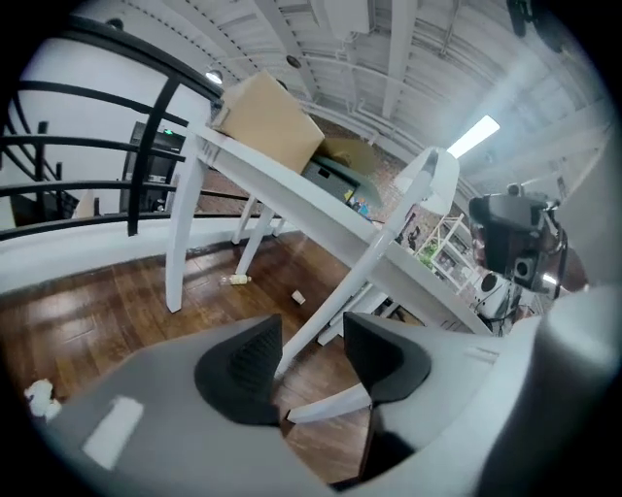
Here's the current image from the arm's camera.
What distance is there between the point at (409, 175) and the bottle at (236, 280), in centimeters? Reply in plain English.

The distance from the point at (409, 175) to the bottle at (236, 280) is 107.5 cm.

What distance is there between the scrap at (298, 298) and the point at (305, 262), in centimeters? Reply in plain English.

The distance from the scrap at (298, 298) to the point at (305, 262) is 75.9 cm.

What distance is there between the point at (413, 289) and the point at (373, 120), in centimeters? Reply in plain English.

The distance from the point at (413, 289) to the point at (373, 120) is 343.2 cm.

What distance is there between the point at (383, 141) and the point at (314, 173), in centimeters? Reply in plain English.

The distance from the point at (383, 141) to the point at (314, 173) is 341.0 cm.

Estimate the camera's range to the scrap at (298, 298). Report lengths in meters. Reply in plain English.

The z-distance from the camera to the scrap at (298, 298) is 1.107 m.

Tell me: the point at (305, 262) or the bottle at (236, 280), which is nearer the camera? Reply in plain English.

Between the point at (305, 262) and the bottle at (236, 280), the one closer to the camera is the bottle at (236, 280).

